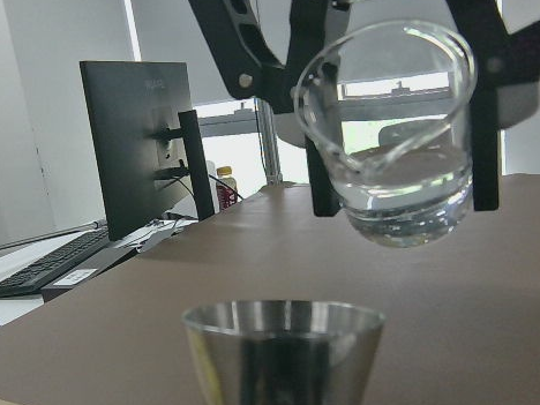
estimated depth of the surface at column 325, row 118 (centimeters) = 16.4
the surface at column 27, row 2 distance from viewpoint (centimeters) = 228.4
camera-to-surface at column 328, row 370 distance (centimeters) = 10.5
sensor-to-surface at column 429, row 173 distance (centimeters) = 15.7
